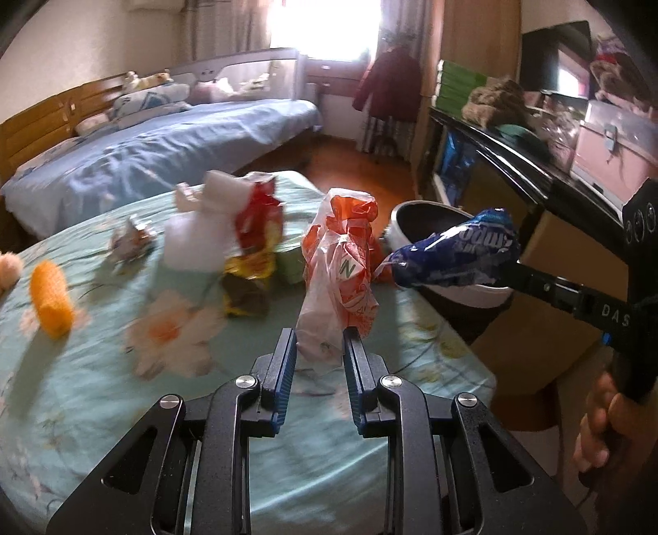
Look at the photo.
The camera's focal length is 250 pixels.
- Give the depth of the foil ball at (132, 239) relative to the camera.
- 25.7 centimetres.
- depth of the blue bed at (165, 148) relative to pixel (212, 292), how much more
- 32.4 centimetres.
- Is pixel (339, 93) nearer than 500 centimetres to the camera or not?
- Yes.
